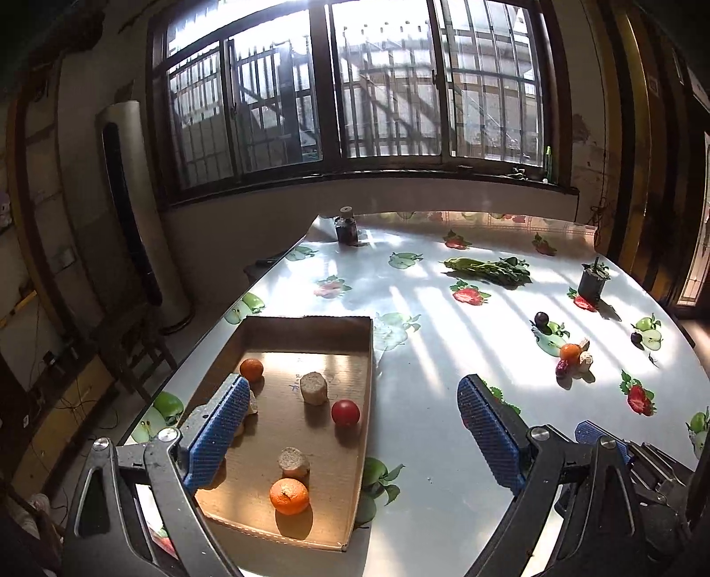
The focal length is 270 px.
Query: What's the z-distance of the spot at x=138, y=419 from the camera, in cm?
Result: 24.9 cm
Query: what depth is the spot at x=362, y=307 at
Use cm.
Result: 46.2 cm
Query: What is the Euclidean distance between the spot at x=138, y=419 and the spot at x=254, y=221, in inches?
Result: 55.8 in
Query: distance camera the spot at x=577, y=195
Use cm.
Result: 101.8 cm
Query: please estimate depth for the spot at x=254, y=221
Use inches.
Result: 58.6 in
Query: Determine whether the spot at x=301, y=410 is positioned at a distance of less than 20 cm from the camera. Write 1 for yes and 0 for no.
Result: 0
